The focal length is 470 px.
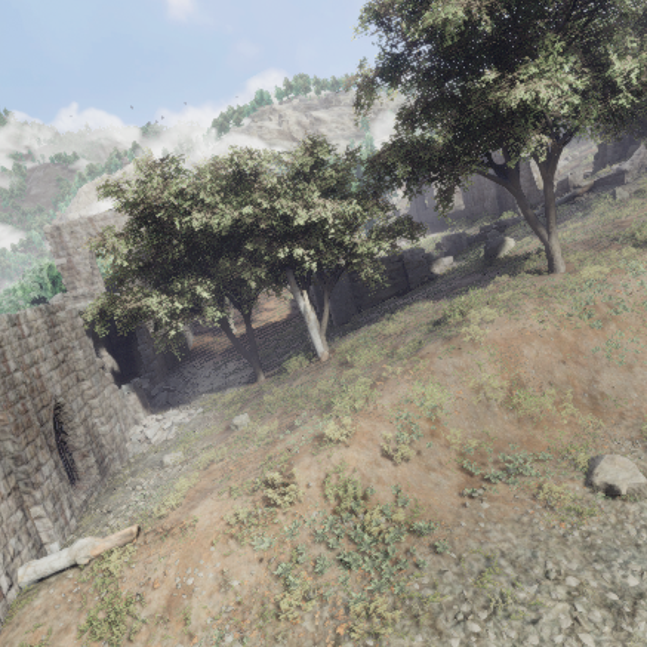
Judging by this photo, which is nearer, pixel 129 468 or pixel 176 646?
pixel 176 646

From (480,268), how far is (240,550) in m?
17.6

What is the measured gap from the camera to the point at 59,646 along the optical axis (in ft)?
29.4

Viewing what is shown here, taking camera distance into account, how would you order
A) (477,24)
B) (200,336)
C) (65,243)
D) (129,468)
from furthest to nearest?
(200,336)
(65,243)
(129,468)
(477,24)

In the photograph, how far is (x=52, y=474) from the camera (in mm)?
12875

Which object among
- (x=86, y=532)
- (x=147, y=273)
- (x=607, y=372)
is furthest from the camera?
(x=147, y=273)

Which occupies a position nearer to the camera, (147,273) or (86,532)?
(86,532)

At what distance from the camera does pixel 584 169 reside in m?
49.4

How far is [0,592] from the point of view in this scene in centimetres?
991

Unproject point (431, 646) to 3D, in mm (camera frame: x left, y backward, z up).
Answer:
(-1863, -7820, -5575)

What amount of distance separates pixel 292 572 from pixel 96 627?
385 cm

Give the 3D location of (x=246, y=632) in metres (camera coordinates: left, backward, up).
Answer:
(1.42, -8.51, -5.74)

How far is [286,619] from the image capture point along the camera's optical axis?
8588mm

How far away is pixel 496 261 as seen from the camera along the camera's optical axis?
22185 millimetres

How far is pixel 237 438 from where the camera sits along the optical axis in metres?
14.6

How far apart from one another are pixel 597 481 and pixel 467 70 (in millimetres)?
13436

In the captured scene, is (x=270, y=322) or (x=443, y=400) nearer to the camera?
(x=443, y=400)

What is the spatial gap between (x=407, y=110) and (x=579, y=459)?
52.4 feet

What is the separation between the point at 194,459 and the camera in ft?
47.9

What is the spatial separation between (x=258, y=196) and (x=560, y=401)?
11899 millimetres

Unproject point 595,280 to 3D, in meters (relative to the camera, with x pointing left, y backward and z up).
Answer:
(-9.45, -16.24, 1.45)

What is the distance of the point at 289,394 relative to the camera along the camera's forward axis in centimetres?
1712

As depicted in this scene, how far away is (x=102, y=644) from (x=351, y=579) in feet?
16.0
